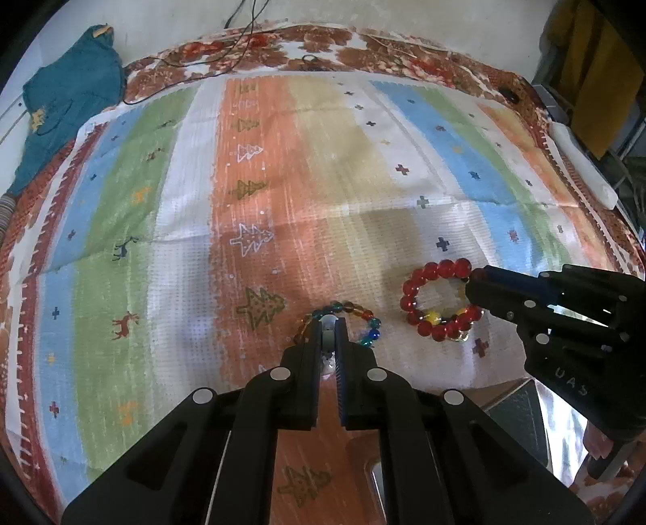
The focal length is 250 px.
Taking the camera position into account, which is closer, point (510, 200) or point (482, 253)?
point (482, 253)

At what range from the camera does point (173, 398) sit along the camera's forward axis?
0.15 metres

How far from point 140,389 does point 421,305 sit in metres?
0.26

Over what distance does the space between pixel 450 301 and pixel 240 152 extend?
0.976ft

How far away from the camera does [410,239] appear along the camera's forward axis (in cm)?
24.4

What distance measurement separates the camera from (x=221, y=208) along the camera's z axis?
0.24m

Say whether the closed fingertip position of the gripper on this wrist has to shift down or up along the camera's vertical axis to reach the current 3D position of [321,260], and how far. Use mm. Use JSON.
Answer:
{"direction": "up", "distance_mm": 40}

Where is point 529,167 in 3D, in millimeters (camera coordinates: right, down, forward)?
(461, -226, 393)

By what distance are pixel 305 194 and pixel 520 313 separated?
0.22 metres

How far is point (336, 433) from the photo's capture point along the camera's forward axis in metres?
0.16

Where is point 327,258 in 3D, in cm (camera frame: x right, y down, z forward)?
(0.0, -0.7, 22.7)

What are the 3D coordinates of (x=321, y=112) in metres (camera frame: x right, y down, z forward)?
(-0.009, -0.243, 0.339)

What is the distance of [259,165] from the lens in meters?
0.27

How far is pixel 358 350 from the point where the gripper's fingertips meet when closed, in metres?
0.04

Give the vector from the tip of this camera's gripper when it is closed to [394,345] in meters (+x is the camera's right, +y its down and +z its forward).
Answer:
(0.056, 0.032, 0.067)

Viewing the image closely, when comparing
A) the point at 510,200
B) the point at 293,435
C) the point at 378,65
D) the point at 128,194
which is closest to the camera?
the point at 293,435

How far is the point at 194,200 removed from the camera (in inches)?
9.28

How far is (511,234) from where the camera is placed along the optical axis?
0.27 m

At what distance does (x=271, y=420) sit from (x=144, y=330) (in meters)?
0.18

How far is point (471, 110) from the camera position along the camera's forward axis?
474 millimetres

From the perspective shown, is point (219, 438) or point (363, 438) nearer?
point (219, 438)

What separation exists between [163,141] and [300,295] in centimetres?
31.5

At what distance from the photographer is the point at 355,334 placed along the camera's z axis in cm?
19.8

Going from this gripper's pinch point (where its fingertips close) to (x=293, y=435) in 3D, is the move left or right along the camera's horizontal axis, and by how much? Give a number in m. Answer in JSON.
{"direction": "left", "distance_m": 0.025}

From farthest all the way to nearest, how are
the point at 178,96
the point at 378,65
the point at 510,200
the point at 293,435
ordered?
1. the point at 378,65
2. the point at 178,96
3. the point at 510,200
4. the point at 293,435

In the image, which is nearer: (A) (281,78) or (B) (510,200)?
(B) (510,200)

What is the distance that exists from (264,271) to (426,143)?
0.32 meters
